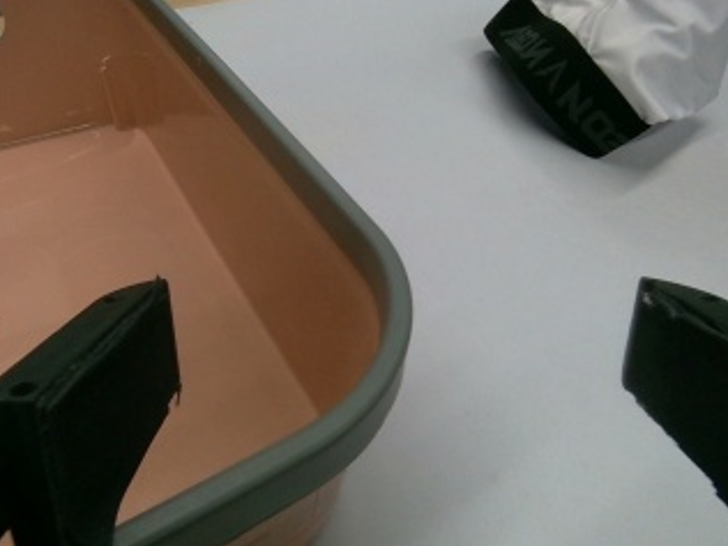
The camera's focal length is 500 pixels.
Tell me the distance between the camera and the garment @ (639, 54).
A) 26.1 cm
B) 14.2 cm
A)
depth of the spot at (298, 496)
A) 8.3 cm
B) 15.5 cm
A)
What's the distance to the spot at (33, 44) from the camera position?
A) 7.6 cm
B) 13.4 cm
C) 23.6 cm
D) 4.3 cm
C)
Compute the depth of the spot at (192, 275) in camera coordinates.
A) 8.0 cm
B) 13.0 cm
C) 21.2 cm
C)
